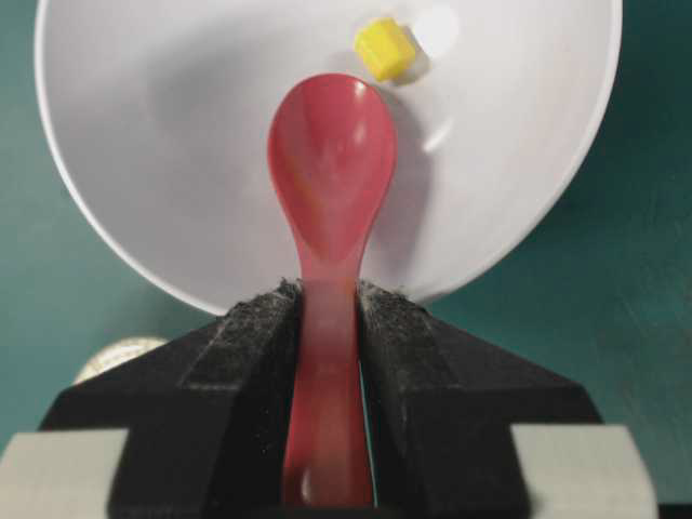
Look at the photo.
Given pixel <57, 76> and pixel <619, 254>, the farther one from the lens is pixel <619, 254>.
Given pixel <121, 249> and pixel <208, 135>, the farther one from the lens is pixel <208, 135>.
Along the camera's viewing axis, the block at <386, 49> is 204 mm out.
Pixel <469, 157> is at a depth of 197 mm.
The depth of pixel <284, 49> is 221 mm.
